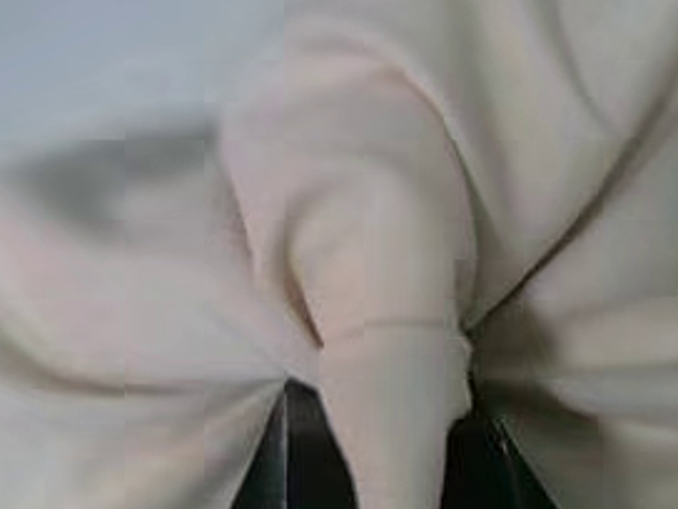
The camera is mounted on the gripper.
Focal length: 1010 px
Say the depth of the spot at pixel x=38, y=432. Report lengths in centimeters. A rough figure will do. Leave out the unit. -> 12
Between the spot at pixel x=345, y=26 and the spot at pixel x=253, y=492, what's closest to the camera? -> spot at pixel x=253, y=492
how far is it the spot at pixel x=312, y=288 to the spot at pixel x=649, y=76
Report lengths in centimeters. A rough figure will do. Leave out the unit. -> 4
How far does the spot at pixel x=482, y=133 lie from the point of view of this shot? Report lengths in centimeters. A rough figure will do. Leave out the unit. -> 10
